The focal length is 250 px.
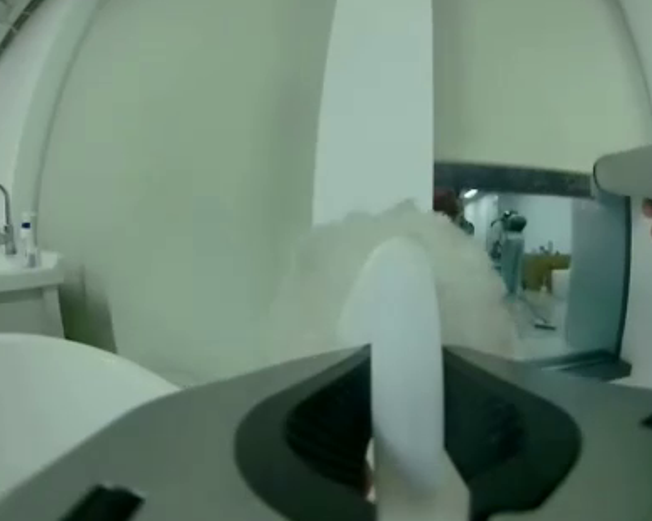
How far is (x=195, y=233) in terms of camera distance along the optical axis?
686mm

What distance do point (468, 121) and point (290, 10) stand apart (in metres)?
0.631

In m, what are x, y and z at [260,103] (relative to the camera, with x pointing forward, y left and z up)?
(0.609, 0.193, 0.404)

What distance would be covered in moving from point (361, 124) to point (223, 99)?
47.9cm

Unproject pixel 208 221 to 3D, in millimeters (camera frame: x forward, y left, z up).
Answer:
(673, 312, 94)

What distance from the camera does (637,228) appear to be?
16.86 inches

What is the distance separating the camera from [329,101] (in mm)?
403

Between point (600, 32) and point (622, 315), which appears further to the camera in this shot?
point (622, 315)

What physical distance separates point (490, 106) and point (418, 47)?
0.254 meters

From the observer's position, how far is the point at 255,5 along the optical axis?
1.937 feet

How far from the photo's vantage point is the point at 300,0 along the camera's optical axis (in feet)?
1.809

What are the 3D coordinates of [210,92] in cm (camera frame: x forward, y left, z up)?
(64.6, 36.3, 46.1)

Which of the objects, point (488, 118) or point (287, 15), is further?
point (287, 15)

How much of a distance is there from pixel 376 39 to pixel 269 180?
0.400 meters

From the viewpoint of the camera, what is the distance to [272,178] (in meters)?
0.617

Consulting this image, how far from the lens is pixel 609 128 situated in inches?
13.71

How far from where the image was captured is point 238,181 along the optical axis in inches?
25.25

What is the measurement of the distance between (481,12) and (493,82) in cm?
26.2

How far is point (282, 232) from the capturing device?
62.4cm

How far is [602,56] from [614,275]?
802mm

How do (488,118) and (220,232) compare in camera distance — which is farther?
(220,232)
